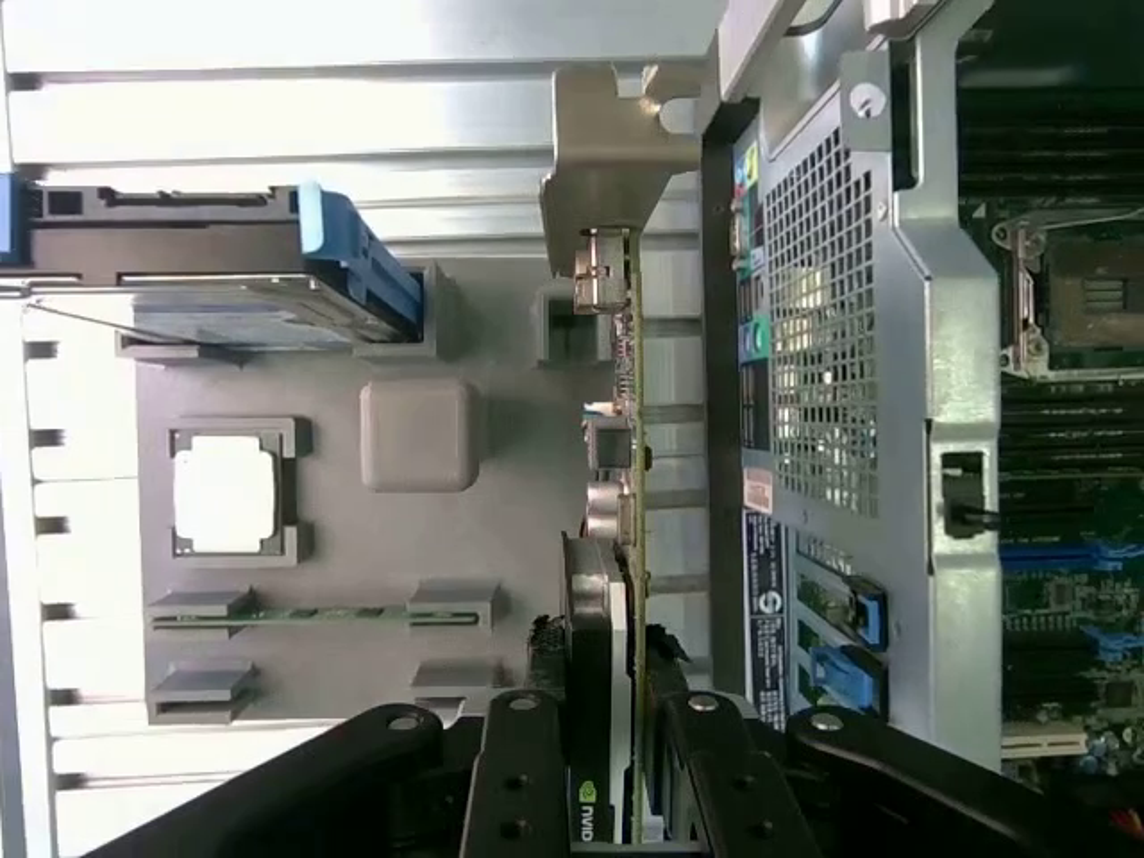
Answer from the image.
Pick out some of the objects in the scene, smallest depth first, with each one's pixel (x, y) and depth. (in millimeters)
1. green RAM module: [369, 614], 305 mm
2. gray component tray: [369, 547], 317 mm

